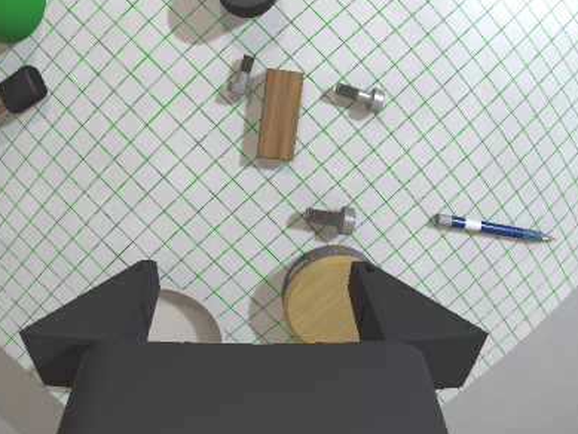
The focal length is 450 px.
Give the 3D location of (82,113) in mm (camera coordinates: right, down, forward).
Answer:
(-168, -85, 333)

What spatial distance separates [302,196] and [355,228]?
52 millimetres

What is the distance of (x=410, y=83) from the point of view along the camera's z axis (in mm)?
344

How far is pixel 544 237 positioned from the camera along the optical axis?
14.84 inches

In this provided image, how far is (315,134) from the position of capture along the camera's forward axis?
1.148ft

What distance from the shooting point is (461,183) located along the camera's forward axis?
367 mm

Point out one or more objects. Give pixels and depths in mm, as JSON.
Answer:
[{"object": "block", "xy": [280, 115], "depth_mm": 328}, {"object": "can", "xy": [321, 296], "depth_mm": 347}, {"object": "bolt", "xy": [363, 97], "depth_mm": 331}, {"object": "pen", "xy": [491, 228], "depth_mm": 369}, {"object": "plug", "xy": [20, 91], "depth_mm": 299}]

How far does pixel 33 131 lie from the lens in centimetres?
33.3

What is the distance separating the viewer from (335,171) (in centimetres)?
35.8

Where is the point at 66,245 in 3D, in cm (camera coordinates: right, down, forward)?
(-19.5, 2.6, 36.0)

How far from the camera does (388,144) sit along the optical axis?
355 millimetres

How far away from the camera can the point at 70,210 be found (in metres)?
0.35

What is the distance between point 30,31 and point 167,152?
0.523ft
